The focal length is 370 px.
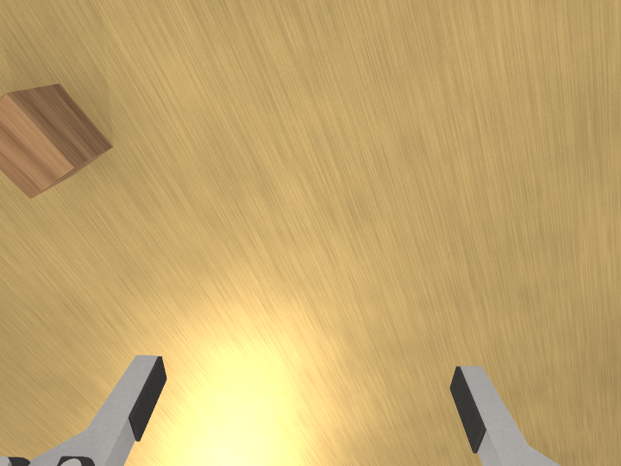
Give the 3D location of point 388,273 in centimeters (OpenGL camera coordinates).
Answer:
(3.7, -1.9, -17.6)

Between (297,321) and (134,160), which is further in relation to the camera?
(297,321)

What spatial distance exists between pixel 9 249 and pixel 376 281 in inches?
6.92

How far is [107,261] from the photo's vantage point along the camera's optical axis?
0.179m

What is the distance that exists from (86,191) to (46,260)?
4.7cm

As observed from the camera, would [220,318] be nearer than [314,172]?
No

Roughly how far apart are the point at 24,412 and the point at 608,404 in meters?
0.351

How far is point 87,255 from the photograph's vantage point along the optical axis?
0.582ft

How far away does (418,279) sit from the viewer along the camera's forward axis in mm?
177

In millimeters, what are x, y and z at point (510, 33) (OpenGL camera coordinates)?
(69, 69, -128)

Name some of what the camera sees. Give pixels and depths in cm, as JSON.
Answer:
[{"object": "block", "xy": [46, 138], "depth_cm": 12.4}]

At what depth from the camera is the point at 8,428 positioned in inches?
9.58

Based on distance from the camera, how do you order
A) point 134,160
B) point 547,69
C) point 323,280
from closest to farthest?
point 547,69 < point 134,160 < point 323,280

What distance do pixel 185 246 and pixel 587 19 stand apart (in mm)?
177

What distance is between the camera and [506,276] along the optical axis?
175mm

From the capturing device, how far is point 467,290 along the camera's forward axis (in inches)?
7.05

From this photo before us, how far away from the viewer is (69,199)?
0.539 ft

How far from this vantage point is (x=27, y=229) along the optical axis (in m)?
0.172
